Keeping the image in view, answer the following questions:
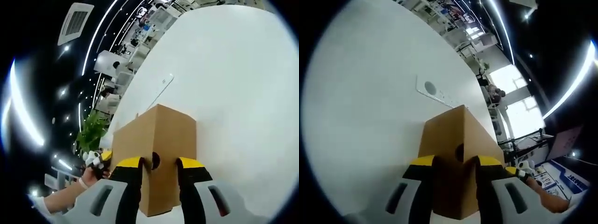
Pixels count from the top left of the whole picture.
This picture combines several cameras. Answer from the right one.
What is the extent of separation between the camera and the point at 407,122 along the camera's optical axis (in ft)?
0.535

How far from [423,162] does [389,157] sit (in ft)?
0.211

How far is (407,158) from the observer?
5.31 inches

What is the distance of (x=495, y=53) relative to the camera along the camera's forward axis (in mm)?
5174

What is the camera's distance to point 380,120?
0.120 meters

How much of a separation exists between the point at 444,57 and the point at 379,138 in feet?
1.477

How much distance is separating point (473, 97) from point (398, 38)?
49.5cm

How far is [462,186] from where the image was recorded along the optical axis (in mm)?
83

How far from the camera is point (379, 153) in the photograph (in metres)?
0.099

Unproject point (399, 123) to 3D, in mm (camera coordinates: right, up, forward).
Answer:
(-93, -18, 148)

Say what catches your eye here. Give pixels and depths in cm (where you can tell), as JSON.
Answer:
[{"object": "white table", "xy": [365, 102]}, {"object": "flush socket panel", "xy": [434, 91], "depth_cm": 26.8}, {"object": "plain brown cardboard shoe box", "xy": [444, 135], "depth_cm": 13.6}]

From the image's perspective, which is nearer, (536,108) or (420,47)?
(420,47)

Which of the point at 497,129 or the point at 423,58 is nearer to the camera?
the point at 423,58

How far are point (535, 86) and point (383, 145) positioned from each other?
5.337m

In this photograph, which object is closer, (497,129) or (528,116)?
(497,129)

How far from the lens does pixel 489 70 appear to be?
5263 millimetres

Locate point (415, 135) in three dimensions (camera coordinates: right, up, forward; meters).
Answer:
(-0.071, -0.041, 0.166)

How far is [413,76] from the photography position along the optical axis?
21.3cm
